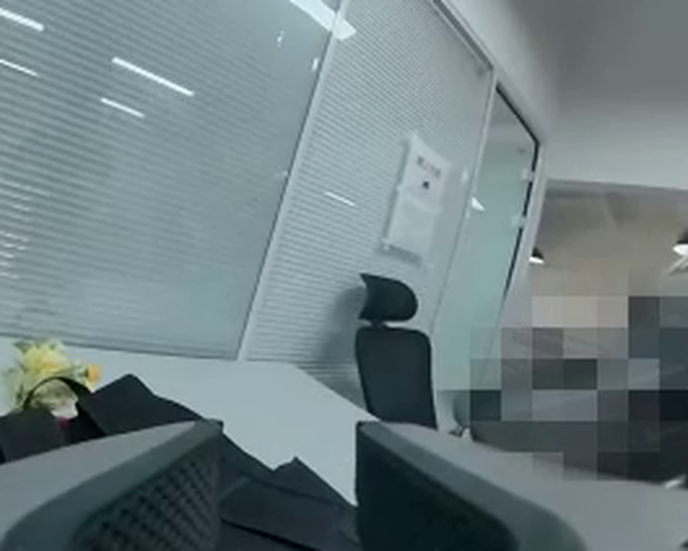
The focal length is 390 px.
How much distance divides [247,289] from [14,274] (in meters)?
0.650

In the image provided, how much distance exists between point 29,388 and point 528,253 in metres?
2.875

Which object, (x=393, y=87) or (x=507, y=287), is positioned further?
(x=507, y=287)

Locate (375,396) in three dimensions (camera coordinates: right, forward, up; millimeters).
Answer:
(102, 1228, -380)

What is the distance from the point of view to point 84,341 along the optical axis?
857 mm

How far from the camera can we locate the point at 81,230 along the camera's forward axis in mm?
802

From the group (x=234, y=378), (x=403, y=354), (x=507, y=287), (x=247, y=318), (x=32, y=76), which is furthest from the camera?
(x=507, y=287)

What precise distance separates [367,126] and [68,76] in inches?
39.31

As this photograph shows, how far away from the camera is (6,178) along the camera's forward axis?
65.5 centimetres

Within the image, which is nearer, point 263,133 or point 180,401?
point 180,401

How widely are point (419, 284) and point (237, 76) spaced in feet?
3.937

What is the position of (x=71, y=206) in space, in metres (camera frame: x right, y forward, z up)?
(-0.636, 0.772, 0.154)

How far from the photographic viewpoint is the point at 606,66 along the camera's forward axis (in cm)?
251.5

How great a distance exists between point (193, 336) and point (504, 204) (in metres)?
2.086

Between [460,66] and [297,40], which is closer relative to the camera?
[297,40]

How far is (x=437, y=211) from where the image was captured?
180.1 cm

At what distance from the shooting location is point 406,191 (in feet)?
5.271

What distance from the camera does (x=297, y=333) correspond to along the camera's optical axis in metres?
1.345

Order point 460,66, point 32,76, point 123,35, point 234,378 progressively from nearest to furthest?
point 32,76, point 123,35, point 234,378, point 460,66

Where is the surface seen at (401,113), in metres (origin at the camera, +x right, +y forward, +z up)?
(0.242, 1.504, 0.649)

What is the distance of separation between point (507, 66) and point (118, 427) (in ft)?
8.185

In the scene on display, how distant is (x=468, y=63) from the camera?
1.805 m

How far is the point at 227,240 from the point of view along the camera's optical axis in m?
1.084
